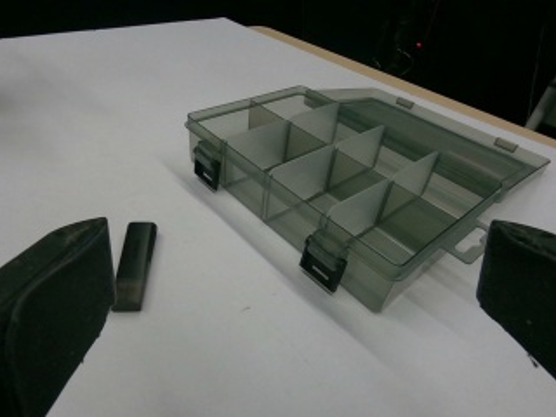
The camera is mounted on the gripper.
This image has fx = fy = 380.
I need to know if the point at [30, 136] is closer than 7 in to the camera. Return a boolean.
false

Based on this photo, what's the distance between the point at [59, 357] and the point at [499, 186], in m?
approx. 0.275 m

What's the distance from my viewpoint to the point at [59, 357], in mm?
approx. 64 mm

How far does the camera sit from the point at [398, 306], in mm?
approx. 222 mm

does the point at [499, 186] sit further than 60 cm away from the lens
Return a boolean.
false

